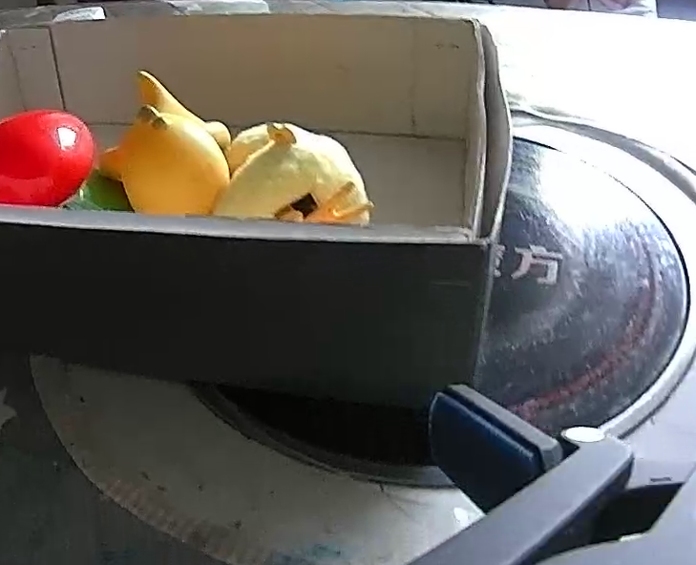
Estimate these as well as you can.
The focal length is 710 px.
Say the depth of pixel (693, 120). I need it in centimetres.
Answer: 38 centimetres.
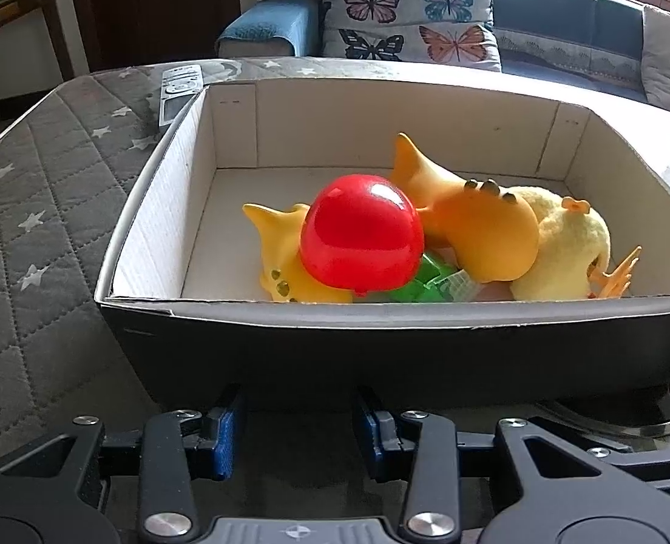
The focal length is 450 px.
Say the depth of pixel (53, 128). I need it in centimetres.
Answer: 40 centimetres.
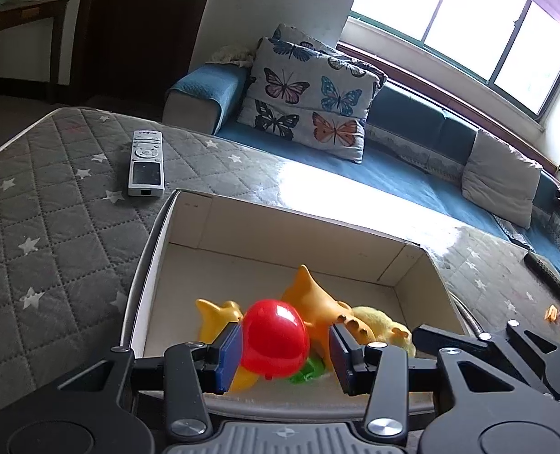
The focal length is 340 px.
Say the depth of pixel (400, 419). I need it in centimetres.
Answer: 6 centimetres.
